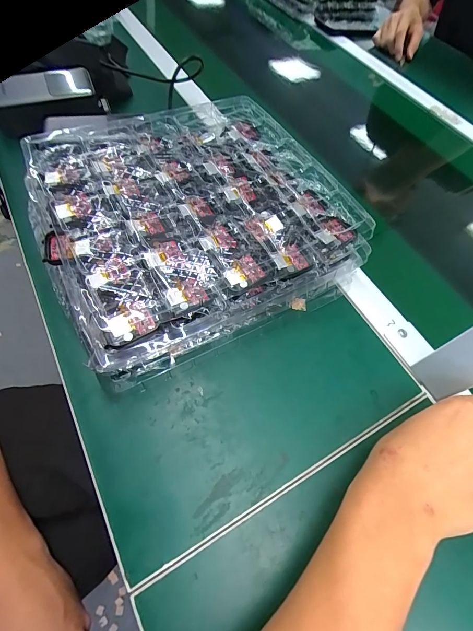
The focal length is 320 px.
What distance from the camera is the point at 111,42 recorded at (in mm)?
534

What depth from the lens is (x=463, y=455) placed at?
0.218 meters

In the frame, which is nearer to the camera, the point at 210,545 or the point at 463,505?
the point at 463,505

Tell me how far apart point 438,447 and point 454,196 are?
1022 millimetres

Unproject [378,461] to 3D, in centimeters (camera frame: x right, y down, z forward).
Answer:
(10.6, 10.9, 23.6)

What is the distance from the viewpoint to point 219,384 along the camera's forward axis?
11.67 inches

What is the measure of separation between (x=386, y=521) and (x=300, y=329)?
0.577ft

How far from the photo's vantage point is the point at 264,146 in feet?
1.240

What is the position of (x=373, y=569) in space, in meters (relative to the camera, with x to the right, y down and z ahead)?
(0.083, 0.154, 0.192)

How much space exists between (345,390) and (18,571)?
34.4 cm

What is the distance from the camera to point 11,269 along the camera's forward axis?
3.634 ft

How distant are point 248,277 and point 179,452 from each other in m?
0.161

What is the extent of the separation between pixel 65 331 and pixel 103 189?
0.144 metres

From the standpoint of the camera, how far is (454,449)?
0.222 m

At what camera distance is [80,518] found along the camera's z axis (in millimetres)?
355

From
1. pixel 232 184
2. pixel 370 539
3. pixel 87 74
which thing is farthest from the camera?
pixel 87 74

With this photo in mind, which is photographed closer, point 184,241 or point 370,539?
point 370,539

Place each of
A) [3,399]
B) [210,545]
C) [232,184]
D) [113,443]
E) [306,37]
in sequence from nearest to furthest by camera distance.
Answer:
1. [210,545]
2. [113,443]
3. [232,184]
4. [3,399]
5. [306,37]

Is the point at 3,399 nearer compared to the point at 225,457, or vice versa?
the point at 225,457

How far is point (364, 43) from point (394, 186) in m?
0.374

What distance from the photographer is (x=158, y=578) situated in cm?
22.2

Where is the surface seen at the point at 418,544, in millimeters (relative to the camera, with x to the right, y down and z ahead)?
(116, 145, 200)

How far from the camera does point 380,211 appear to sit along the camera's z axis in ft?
3.034
